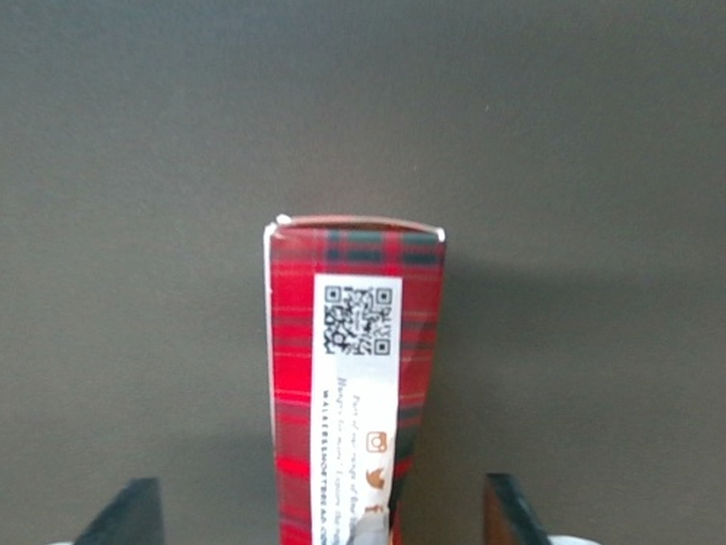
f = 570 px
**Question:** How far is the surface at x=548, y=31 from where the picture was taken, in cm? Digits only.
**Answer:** 22.3

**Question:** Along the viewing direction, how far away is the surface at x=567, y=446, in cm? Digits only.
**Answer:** 23.1

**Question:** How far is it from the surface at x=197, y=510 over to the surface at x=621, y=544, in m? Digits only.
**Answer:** 0.179

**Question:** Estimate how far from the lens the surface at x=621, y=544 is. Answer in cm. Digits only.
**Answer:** 23.5

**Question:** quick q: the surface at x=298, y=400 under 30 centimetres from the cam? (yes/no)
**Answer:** Yes

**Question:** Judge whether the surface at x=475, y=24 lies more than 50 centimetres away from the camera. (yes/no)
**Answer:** No

